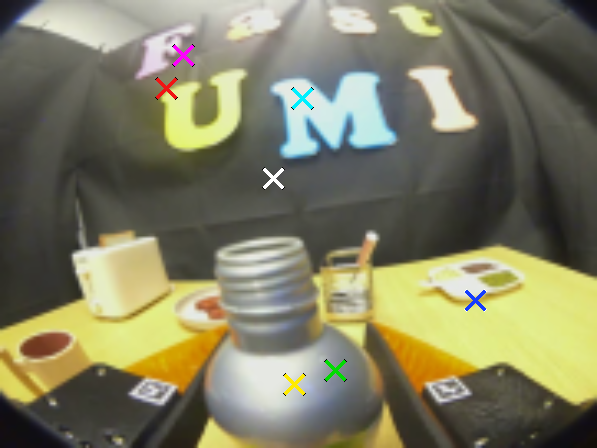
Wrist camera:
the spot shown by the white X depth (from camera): 69.5cm.
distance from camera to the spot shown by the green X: 7.2cm.
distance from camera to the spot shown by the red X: 73.8cm.
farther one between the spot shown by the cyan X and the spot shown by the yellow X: The spot shown by the cyan X.
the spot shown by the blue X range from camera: 29.4cm.
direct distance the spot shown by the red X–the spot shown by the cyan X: 52.1cm.
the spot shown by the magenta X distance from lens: 73.0cm.
